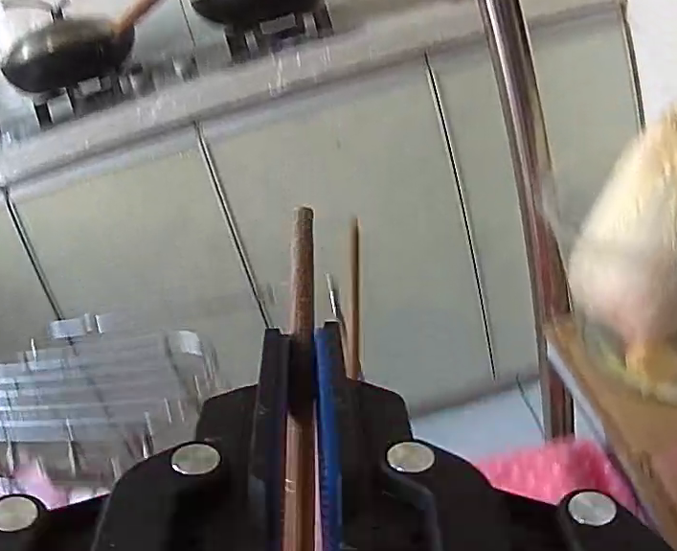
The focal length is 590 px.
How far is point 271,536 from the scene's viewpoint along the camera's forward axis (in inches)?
2.98

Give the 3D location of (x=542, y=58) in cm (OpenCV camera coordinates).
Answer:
(35.4, -35.7, 91.4)

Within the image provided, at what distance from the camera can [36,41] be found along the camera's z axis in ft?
3.478

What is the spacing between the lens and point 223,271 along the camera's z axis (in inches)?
41.30

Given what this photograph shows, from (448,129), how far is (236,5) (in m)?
0.479

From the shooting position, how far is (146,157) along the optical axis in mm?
952

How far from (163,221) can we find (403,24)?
531 millimetres

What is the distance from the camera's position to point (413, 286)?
1082 mm

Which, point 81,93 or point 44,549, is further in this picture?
point 81,93

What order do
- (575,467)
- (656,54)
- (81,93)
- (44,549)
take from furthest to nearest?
(81,93) > (656,54) > (575,467) > (44,549)

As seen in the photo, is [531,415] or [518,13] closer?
[518,13]

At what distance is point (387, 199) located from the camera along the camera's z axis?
3.302ft

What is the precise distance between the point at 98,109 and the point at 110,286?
331mm

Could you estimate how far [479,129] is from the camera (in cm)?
96.1

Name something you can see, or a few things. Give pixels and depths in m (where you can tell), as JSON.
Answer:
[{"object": "paler chopstick", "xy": [354, 298]}, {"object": "steel shelf post", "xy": [507, 97], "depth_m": 0.484}, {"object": "dark wooden chopstick", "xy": [302, 423]}]

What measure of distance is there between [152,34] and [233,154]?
0.661 meters

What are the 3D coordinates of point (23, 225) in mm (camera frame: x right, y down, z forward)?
(-588, -79, 990)

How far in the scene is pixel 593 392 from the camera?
45.6 centimetres
